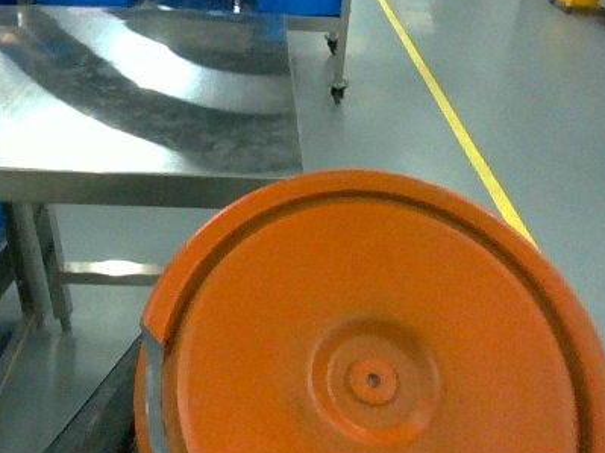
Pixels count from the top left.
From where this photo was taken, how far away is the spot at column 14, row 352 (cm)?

about 129.8 centimeters

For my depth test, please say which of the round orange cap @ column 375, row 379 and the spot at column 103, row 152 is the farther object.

the spot at column 103, row 152

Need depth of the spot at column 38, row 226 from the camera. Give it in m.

about 1.282 meters

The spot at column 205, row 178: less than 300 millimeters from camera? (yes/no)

no

